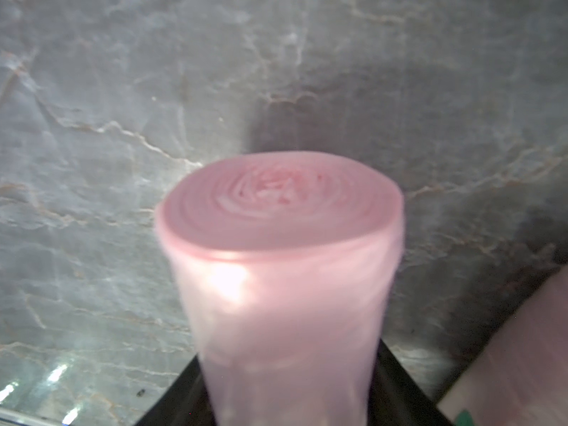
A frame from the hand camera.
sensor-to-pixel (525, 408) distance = 0.065 metres
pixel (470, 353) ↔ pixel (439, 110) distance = 0.090 metres
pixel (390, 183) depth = 0.070 metres
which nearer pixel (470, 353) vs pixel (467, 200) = pixel (467, 200)
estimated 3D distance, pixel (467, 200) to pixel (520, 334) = 0.041 metres
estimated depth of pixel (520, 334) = 0.069 metres
